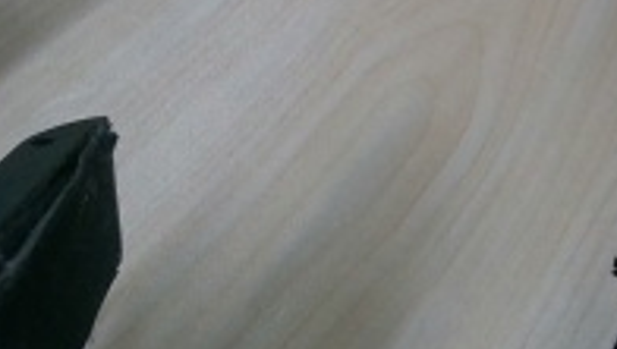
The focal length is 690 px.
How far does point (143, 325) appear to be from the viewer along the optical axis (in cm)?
12.2

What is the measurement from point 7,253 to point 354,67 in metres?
0.10

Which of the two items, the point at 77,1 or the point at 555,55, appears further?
the point at 555,55

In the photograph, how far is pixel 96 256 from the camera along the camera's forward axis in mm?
85

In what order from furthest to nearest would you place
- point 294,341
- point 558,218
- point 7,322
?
point 558,218, point 294,341, point 7,322

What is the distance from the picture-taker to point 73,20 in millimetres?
141

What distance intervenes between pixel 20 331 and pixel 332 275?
7.3cm

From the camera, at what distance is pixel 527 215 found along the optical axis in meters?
0.15

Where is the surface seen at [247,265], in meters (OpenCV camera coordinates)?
(-0.011, 0.017, 0.130)

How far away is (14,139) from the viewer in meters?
0.13

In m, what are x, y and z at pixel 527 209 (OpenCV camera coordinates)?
(0.047, 0.007, 0.148)

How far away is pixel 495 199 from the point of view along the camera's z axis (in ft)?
0.48

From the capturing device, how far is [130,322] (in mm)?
122

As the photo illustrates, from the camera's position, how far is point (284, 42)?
15.0 centimetres

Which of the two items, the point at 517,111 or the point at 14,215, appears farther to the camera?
the point at 517,111

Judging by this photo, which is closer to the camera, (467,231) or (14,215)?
(14,215)

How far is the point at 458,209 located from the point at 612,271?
0.04m

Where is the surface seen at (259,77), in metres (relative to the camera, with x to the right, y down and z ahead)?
(-0.010, -0.021, 0.146)

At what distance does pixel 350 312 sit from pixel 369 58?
0.188ft

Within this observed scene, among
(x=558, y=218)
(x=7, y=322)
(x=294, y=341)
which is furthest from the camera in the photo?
(x=558, y=218)

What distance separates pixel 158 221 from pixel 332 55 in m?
0.05

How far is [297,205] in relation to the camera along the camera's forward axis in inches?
5.38

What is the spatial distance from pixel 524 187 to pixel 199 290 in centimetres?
7.3
